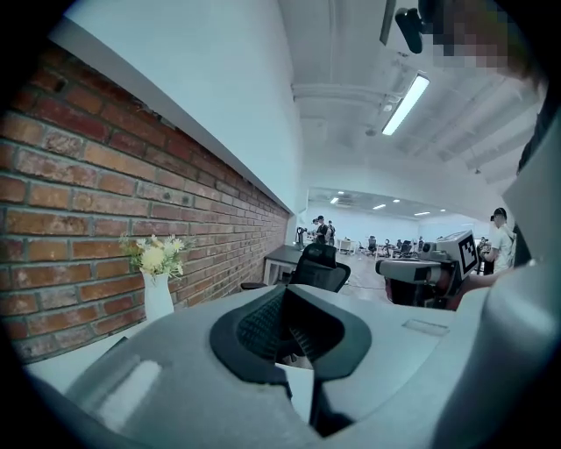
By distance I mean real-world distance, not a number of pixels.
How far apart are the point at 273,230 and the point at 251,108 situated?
4.800 ft

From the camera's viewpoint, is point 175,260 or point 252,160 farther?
point 252,160

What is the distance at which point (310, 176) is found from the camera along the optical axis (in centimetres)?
281.7

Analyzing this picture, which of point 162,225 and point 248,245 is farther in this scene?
point 248,245

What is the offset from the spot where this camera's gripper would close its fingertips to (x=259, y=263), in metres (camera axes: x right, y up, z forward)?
(-0.254, -0.404, 1.321)

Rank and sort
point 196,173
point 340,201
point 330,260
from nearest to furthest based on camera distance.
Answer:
1. point 196,173
2. point 330,260
3. point 340,201

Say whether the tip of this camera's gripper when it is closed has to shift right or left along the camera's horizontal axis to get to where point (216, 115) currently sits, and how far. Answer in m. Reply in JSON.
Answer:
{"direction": "left", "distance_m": 0.237}

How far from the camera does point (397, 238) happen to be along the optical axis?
386.8cm

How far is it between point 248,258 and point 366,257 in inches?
187.06

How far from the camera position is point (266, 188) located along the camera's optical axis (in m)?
1.033

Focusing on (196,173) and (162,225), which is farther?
(196,173)

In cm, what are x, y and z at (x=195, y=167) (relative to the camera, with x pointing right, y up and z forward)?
(-36.3, 23.6, 47.7)

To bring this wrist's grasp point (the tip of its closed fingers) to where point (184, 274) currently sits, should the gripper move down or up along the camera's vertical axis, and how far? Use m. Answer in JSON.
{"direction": "down", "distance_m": 0.171}

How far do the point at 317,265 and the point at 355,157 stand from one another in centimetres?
275.3

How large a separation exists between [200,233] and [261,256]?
0.977m

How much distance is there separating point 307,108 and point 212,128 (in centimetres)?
217.6

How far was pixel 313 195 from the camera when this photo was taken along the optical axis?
468.0 cm

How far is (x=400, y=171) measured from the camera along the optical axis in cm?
240.2

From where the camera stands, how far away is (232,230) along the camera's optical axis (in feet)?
2.754

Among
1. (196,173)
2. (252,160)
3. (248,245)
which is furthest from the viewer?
(248,245)

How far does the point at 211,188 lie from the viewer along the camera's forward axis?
0.597 metres

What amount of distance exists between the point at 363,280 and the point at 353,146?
329.6cm

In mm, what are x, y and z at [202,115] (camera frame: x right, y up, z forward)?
(-246, 332, 304)

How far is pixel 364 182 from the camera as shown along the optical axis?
259.4cm

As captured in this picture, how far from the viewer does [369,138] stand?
2.312 metres

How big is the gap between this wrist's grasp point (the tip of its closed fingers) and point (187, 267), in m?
0.591
